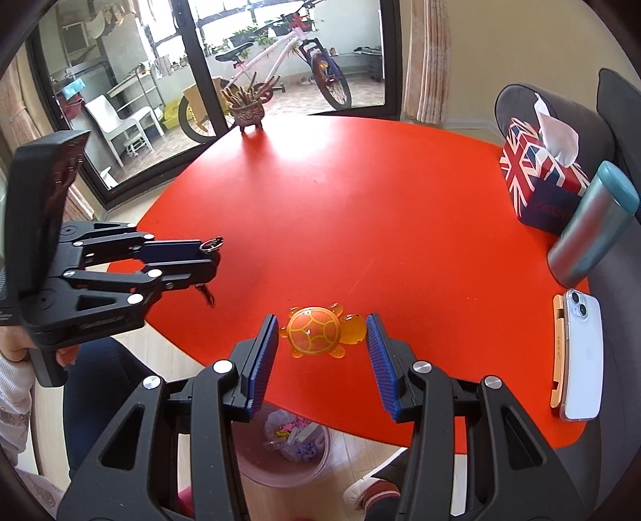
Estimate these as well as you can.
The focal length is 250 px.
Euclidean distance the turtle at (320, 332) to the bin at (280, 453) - 57 cm
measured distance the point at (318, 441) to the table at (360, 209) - 53 cm
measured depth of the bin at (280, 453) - 46 cm
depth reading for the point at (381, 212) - 30 cm
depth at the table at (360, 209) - 31 cm
